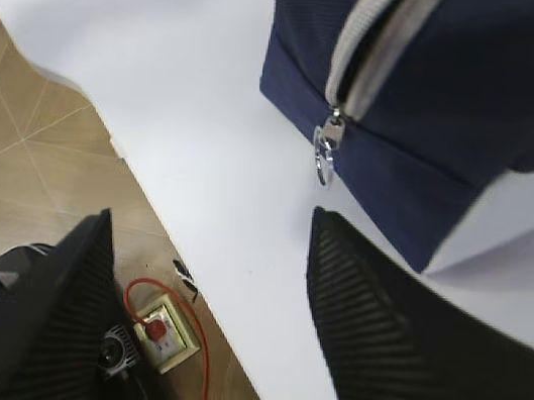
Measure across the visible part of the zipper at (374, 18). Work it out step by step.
Physical size ≈ 1.9 cm
Endpoints: (355, 5), (409, 42)
Size in pixels = √((409 - 355)² + (42 - 5)²) = 65 px
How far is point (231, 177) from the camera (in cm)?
29.7
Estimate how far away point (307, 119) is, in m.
0.252
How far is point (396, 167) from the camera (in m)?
0.200
